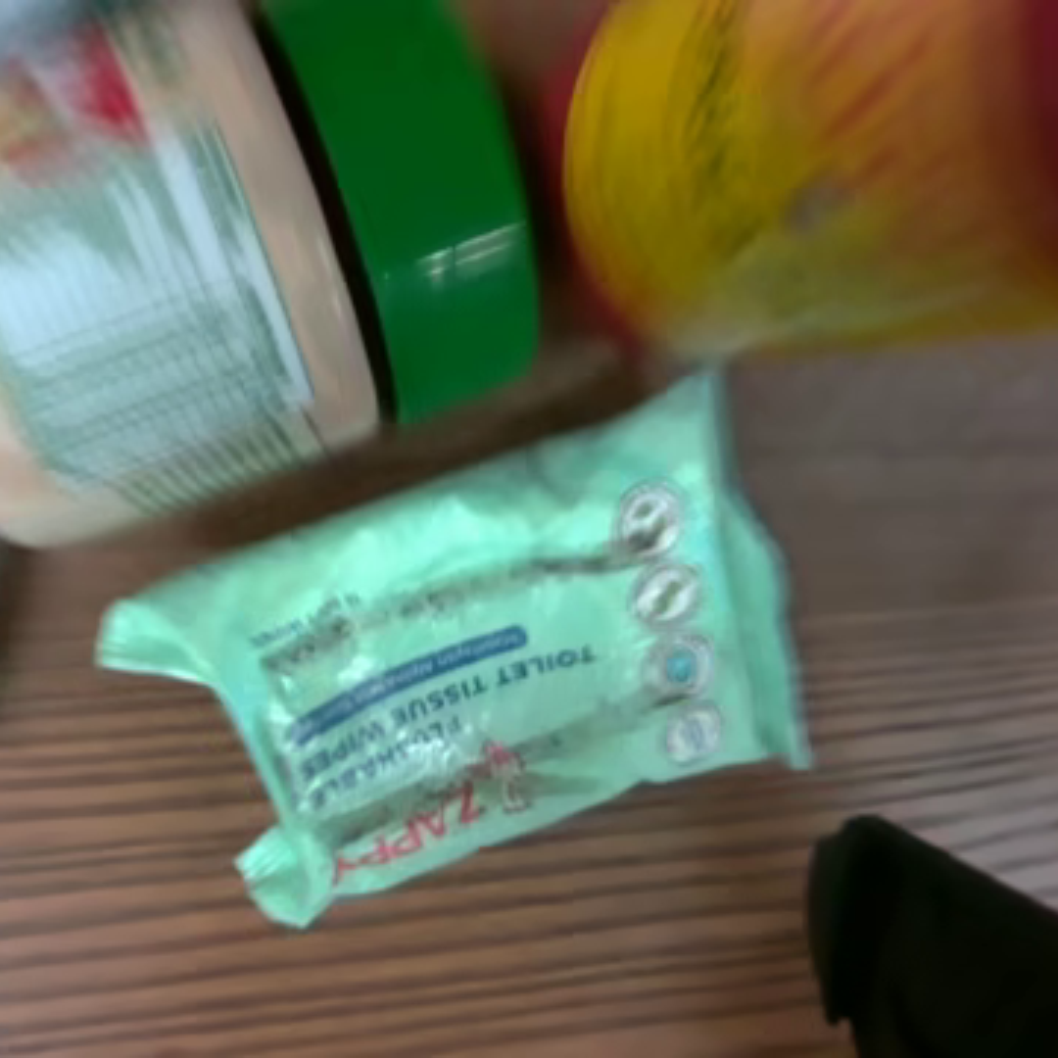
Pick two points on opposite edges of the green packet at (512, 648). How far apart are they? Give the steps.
Physical size ~ 11.0 cm
Endpoints: (243, 737), (776, 562)
Apparent size = sqrt((776 - 243)**2 + (737 - 562)**2) = 561 px
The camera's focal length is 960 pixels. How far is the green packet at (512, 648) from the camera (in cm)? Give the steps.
Distance = focal length * physical size / apparent size = 960 * 11.0 / 561 = 18.8 cm
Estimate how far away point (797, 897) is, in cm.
23.1
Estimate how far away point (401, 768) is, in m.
0.176
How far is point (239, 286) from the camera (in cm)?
11.7
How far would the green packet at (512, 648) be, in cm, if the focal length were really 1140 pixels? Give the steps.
Distance = focal length * physical size / apparent size = 1140 * 11.0 / 561 = 22.4 cm
